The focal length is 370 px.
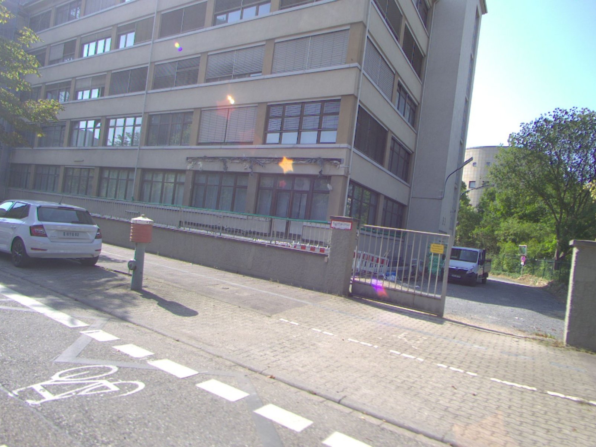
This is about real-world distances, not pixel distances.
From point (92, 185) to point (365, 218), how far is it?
78.8ft

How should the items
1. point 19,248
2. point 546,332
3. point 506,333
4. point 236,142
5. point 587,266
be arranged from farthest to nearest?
point 236,142 → point 19,248 → point 546,332 → point 506,333 → point 587,266

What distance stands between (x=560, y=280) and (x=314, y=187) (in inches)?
811

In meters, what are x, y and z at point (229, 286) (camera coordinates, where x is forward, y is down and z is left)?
(8.90, 1.46, 1.63)

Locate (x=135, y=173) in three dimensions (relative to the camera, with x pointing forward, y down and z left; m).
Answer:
(29.23, -3.72, 12.49)

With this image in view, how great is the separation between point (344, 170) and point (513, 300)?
1027 cm

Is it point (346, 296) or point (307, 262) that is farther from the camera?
point (307, 262)

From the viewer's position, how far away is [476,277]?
21230 millimetres

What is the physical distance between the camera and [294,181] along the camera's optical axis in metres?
21.5

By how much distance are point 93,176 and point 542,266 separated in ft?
131

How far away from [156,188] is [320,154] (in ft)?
48.5

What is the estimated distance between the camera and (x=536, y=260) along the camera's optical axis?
1282 inches

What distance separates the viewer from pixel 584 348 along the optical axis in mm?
6317

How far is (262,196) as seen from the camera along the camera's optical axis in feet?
75.7

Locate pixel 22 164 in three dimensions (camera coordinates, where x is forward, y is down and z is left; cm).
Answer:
(4065, -596, 2909)

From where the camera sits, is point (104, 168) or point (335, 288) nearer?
point (335, 288)

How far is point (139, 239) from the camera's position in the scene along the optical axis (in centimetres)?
722

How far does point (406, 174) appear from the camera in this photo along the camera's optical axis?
29533 millimetres

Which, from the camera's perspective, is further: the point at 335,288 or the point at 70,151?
the point at 70,151

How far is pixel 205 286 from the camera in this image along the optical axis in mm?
8563

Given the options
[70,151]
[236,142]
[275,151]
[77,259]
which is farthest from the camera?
[70,151]

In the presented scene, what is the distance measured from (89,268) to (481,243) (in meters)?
42.5

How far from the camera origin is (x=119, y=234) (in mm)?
14425
